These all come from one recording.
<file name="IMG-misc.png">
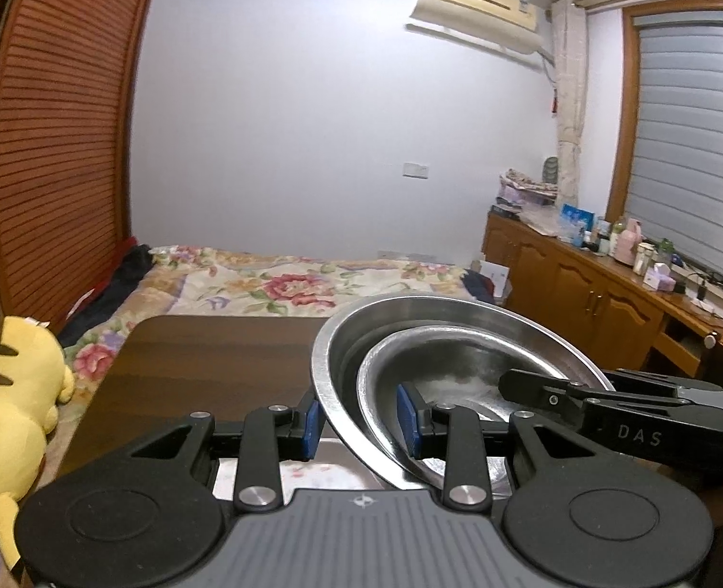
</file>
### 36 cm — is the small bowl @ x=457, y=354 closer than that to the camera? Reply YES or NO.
YES.

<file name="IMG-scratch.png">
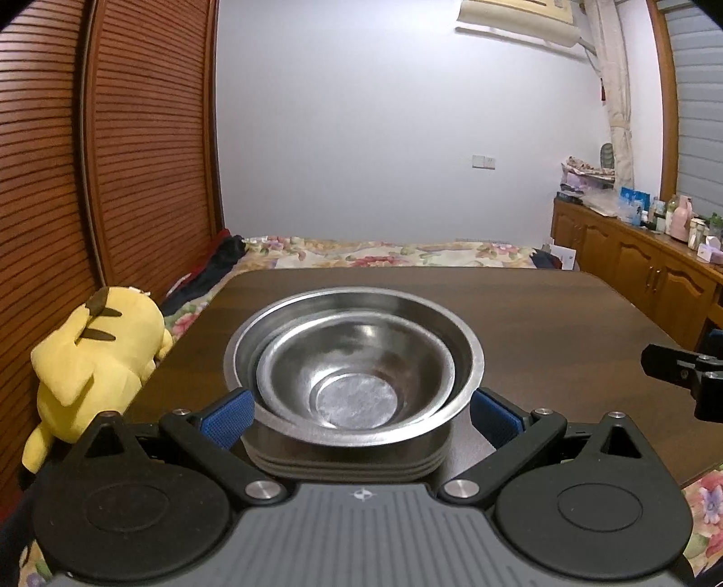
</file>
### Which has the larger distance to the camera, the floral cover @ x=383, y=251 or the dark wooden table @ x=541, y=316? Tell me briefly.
It would be the floral cover.

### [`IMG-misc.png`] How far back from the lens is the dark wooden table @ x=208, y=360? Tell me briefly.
About 41 cm from the camera.

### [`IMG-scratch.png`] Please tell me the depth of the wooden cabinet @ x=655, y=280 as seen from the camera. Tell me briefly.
The wooden cabinet @ x=655, y=280 sits about 114 cm away.

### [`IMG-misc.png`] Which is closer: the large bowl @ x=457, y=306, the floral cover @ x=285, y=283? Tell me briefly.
The large bowl is in front.

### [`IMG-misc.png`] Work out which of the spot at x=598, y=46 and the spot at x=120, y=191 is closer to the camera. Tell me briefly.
I'd say the spot at x=120, y=191.

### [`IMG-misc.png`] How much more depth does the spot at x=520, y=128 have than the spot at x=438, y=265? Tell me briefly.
Around 48 cm deeper.

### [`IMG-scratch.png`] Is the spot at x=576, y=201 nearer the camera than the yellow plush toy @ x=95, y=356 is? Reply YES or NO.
NO.

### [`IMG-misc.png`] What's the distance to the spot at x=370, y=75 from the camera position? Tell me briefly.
190 cm.

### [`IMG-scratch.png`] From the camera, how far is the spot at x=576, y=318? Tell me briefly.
41 cm.

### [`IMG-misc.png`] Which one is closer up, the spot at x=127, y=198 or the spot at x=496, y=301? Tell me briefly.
Closer: the spot at x=127, y=198

